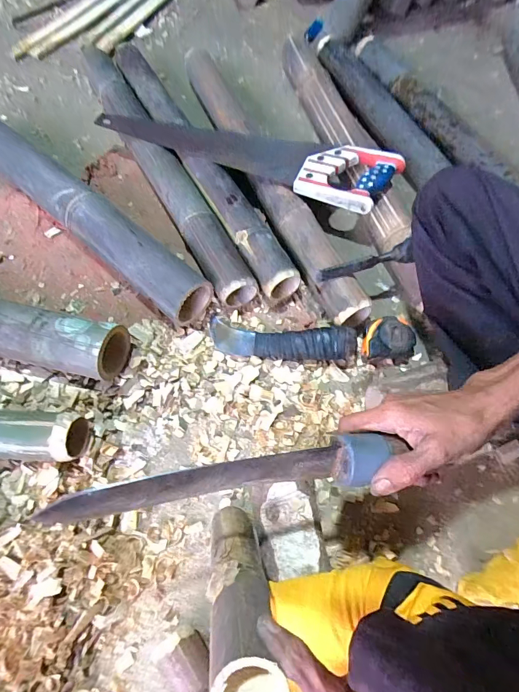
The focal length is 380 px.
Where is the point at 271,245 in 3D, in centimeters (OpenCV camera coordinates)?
(1.7, -14.4, 55.1)

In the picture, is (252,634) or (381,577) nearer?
(252,634)

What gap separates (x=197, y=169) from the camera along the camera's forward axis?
621 mm

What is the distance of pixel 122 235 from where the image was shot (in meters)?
0.535

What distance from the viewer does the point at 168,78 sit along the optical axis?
80.9cm

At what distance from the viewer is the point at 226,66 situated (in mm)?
821

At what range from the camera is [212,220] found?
58.1cm

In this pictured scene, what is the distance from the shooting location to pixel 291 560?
392 mm

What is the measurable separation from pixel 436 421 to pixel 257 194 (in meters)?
0.458

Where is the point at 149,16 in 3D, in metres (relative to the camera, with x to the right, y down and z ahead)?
(-0.263, -0.789, 0.921)

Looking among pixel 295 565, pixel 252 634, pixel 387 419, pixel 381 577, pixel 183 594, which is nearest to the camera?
pixel 252 634

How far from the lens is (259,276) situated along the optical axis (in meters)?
0.544

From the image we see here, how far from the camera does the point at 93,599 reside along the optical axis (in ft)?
1.350

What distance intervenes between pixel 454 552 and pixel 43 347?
54.3 centimetres

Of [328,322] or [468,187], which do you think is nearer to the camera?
[468,187]

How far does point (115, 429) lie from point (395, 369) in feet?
1.264

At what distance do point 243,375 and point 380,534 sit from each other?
258 millimetres

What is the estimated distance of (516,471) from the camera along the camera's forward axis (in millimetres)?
478

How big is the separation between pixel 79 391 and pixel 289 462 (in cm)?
32.5

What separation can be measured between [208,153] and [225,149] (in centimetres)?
2.8

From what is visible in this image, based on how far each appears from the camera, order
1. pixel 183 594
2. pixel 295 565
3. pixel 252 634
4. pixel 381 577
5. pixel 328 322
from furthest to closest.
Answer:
1. pixel 328 322
2. pixel 183 594
3. pixel 295 565
4. pixel 381 577
5. pixel 252 634

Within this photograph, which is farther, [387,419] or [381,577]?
[381,577]

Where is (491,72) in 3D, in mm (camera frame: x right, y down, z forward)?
(465, -550, 772)
